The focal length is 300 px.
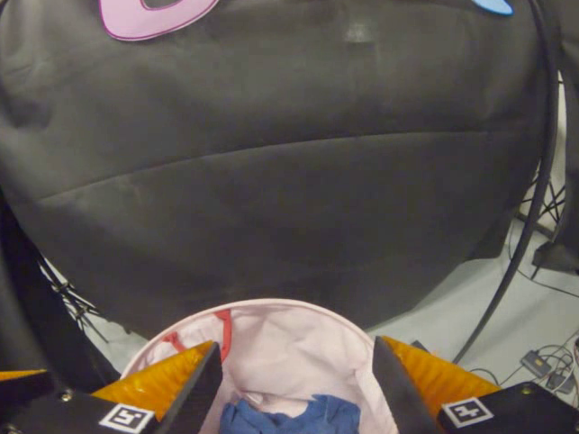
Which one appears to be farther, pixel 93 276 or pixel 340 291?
pixel 340 291

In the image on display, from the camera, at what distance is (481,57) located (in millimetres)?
456

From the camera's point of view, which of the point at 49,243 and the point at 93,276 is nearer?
the point at 49,243

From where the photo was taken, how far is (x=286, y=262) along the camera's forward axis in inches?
25.86

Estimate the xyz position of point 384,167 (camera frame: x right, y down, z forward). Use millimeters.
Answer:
(198, -119, 570)

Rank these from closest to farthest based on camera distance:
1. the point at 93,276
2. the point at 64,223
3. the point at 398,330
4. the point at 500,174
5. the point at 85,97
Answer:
1. the point at 85,97
2. the point at 64,223
3. the point at 93,276
4. the point at 500,174
5. the point at 398,330

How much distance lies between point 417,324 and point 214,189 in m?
0.99

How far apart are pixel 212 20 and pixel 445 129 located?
53.8 cm

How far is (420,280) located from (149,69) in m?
0.98

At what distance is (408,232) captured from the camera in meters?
0.69

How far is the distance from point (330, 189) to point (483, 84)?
0.48 metres

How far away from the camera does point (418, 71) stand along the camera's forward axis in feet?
1.57

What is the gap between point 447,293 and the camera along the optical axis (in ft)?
3.57

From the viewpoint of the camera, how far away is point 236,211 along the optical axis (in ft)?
1.87

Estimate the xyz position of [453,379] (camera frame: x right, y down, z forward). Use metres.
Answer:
(0.064, 0.071, 0.082)

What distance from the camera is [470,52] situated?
45.2 cm

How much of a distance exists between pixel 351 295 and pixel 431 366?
73.4 centimetres

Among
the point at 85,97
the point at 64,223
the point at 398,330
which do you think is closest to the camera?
the point at 85,97

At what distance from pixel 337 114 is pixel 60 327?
0.86 meters

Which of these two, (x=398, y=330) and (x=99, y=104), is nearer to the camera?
(x=99, y=104)

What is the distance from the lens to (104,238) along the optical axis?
52.6cm

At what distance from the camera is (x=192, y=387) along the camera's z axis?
8.8cm

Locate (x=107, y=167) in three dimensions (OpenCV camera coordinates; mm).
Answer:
(-357, -115, 478)
